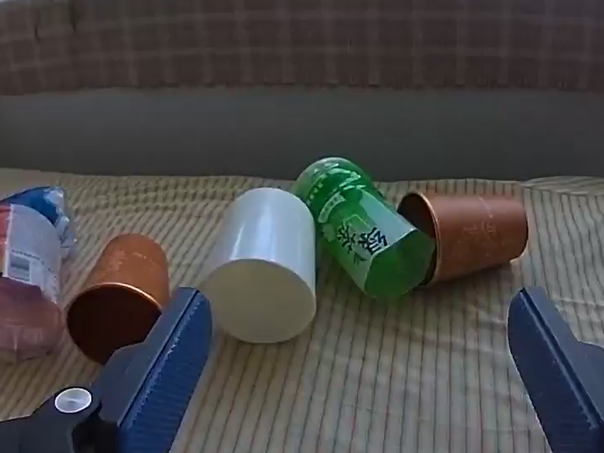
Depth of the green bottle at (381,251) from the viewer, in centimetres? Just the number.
33.2
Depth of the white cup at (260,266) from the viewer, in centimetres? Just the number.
29.8
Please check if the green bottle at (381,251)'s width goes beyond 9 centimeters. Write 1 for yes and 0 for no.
0
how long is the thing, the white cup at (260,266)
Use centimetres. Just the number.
10.7
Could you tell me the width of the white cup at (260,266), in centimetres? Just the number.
6.7
